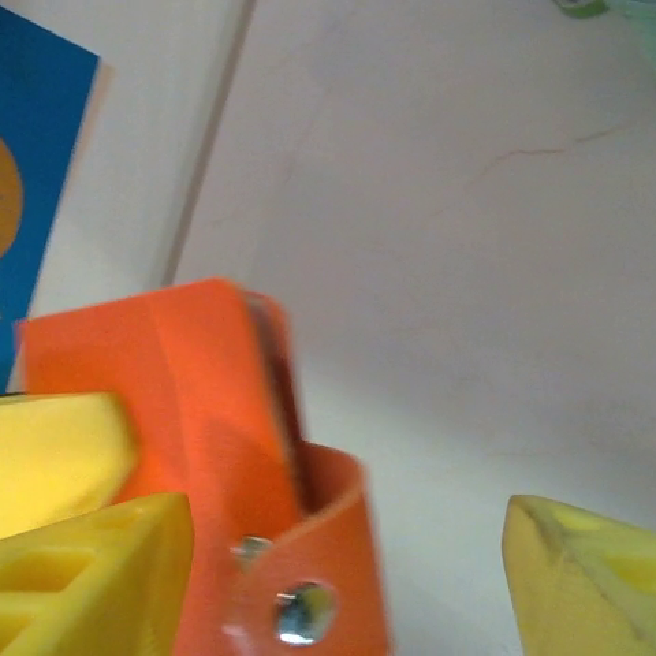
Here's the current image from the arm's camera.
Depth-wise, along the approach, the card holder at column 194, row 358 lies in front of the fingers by 0.5 in.
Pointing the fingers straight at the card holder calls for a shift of 1.1 in to the left and 1.0 in up.
